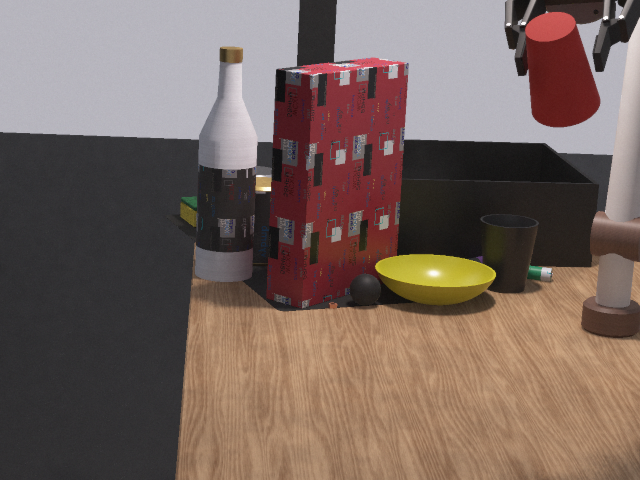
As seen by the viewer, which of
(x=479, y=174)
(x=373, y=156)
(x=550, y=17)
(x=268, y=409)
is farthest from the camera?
(x=479, y=174)

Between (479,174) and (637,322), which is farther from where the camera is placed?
(479,174)

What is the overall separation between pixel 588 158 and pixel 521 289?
4811mm

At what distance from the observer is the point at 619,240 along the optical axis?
1.854 m

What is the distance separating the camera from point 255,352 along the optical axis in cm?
176.0

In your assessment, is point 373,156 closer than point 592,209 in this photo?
Yes

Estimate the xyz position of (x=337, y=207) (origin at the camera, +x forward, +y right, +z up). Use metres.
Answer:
(1.947, 0.022, 0.041)

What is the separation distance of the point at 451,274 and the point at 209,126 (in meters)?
0.374

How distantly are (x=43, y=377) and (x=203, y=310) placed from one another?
190.2cm

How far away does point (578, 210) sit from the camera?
2172 millimetres

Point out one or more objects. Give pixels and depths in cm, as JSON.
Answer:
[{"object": "cup", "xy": [508, 250], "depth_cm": 202.3}, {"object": "ball", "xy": [365, 289], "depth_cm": 193.7}]

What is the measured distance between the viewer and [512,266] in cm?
203.2

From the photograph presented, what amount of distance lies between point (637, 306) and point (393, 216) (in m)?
0.346

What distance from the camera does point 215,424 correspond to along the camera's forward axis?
1538 mm

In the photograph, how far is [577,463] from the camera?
4.871ft

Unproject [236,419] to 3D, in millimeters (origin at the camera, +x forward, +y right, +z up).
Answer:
(1554, -83, -179)

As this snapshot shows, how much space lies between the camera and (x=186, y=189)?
5779 mm

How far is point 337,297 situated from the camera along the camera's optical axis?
1.984 m
